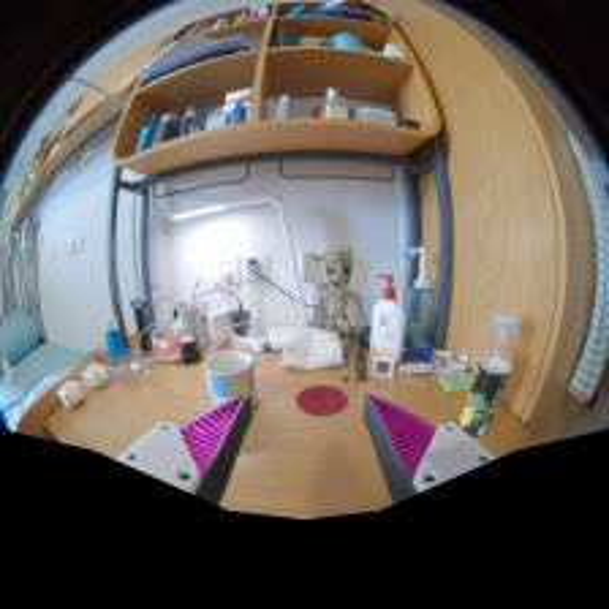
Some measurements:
1. How far away from the viewer does the wooden desk at 286,449 sit?
Close to 0.277 m.
2. How far away from the viewer does pixel 496,327 sit?
Close to 0.220 m.
3. How far away from the viewer does pixel 430,178 sit?
Close to 0.517 m.
4. How far away from the viewer does the wall shelf at 273,131 sit?
Close to 0.404 m.
5. How far away from the viewer does the dark red coaster at 322,401 sit?
Close to 0.389 m.
